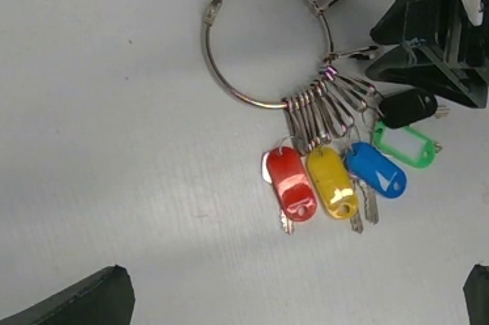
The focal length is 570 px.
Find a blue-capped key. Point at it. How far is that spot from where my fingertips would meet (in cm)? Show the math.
Where the fingertips would meet: pixel (301, 280), depth ≈ 14.9 cm
Blue-capped key: pixel (371, 167), depth ≈ 37.1 cm
Ahead = object depth − fingertip depth = 37.1 − 14.9 = 22.2 cm
Right of the fingertips ≈ 4.3 cm
Down from the fingertips ≈ -4.6 cm
Total distance = √(ahead² + right² + down²) = √(22.2² + 4.3² + (-4.6)²) = 23.1 cm
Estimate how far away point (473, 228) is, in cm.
40.4
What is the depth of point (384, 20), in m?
0.35
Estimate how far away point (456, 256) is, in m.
0.40
